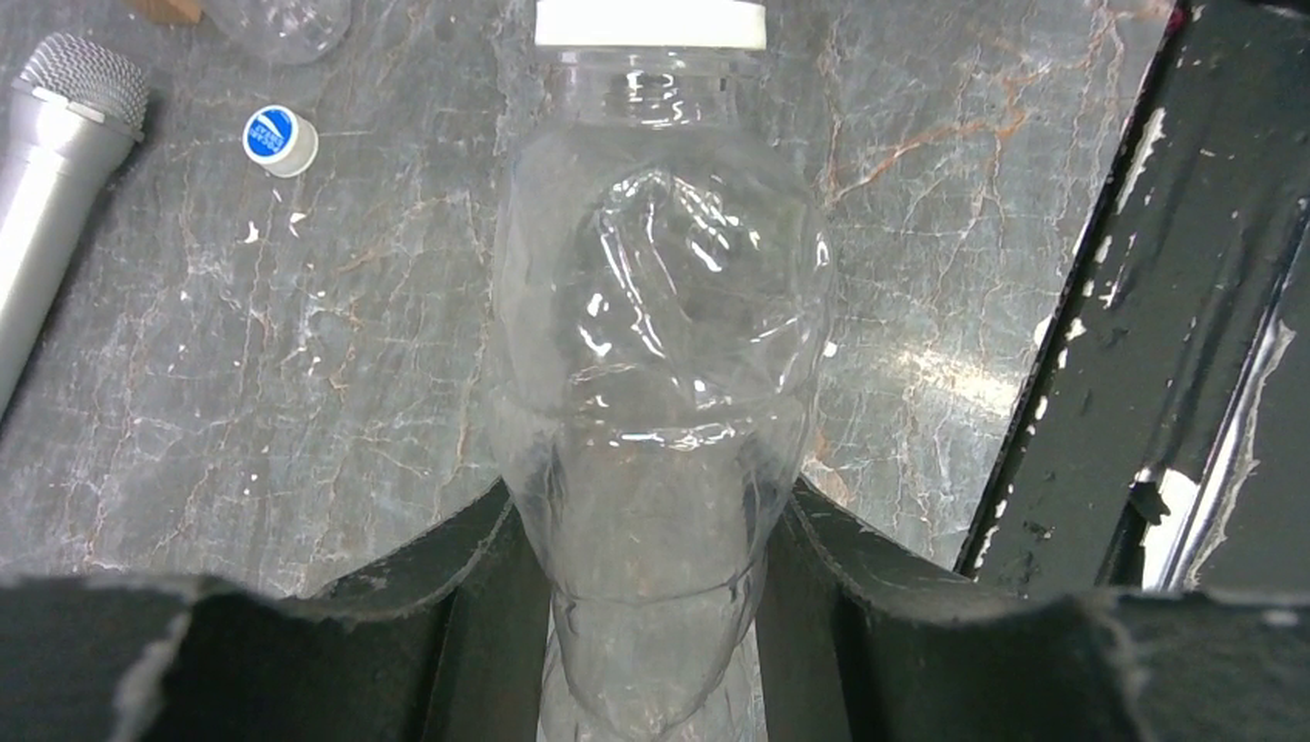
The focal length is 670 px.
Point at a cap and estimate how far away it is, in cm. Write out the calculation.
Position in the image: (280, 138)
Edges: (263, 166), (297, 115)
Span in pixels = √((297 - 263)² + (166 - 115)²) = 61 px
Real span ≈ 2.9 cm
Distance = focal length · real span / span in pixels = 670 · 2.9 / 61 = 31.9 cm
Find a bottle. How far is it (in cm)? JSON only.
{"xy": [288, 31], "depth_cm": 33.6}
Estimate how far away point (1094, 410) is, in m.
0.25
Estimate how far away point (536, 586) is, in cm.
11.2
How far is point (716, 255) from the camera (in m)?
0.08
